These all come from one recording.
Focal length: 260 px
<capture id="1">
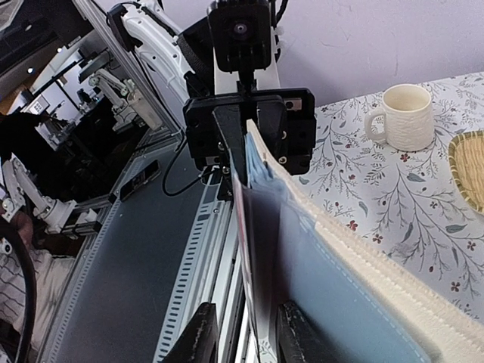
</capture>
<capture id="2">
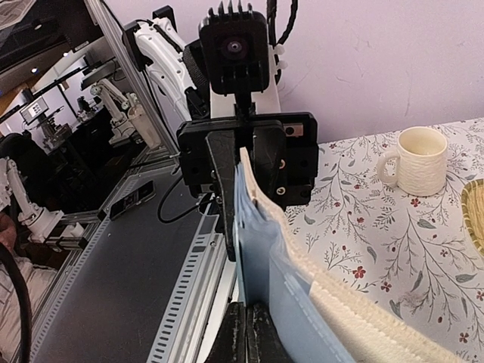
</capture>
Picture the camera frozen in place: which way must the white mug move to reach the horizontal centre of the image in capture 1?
left

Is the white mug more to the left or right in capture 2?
right

